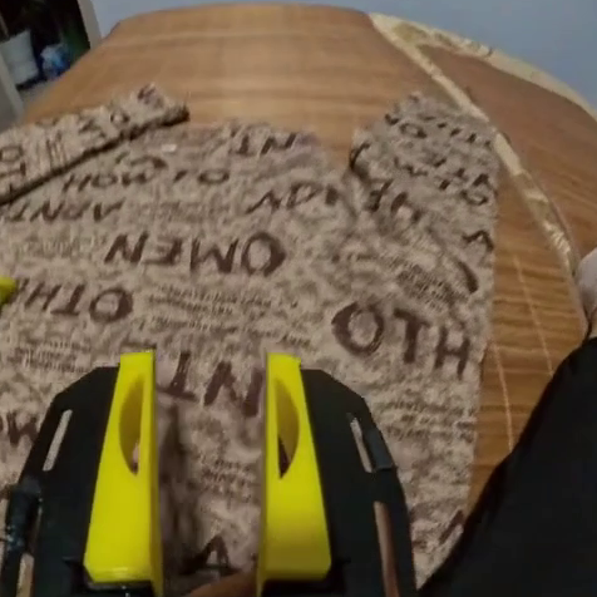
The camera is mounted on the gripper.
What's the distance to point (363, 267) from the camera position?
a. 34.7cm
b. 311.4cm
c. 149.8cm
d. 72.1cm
a. 34.7cm
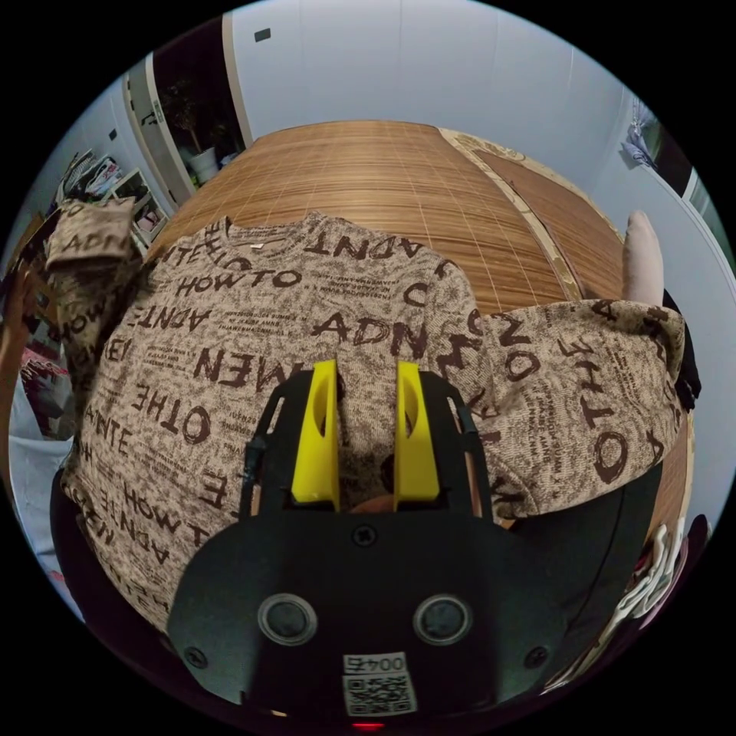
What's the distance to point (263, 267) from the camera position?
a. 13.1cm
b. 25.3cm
b. 25.3cm
